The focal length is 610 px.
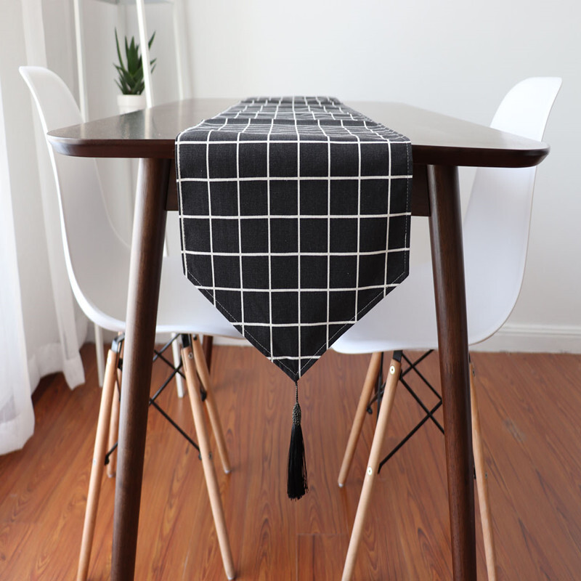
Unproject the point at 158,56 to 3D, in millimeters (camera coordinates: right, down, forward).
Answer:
(-459, -816, 2123)

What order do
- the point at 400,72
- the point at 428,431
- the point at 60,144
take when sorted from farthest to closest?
the point at 400,72
the point at 428,431
the point at 60,144

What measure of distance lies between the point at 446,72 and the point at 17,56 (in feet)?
4.53

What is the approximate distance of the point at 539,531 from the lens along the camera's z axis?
55.4 inches

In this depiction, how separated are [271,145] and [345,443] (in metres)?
1.11

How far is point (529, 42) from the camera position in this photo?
207 cm

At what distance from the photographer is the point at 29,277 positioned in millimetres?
1953

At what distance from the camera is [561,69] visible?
2.09 m

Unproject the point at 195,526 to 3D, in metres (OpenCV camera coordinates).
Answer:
(-0.22, 0.54, 1.40)

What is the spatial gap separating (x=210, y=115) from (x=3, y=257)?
29.0 inches

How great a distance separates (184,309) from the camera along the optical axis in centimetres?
128

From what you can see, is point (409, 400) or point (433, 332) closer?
point (433, 332)

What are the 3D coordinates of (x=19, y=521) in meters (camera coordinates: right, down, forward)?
(-0.63, 0.53, 1.41)

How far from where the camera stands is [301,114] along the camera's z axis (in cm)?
122

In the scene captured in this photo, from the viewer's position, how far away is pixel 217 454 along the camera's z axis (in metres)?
1.68

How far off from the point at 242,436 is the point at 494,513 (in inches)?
27.8

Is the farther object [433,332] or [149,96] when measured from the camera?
[149,96]

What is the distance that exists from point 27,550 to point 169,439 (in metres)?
0.50

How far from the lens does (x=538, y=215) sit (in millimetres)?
2254

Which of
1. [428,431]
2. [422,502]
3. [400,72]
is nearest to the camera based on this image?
[422,502]

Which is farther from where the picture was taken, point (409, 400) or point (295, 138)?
point (409, 400)

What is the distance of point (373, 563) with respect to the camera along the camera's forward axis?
131cm

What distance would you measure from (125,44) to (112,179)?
48cm
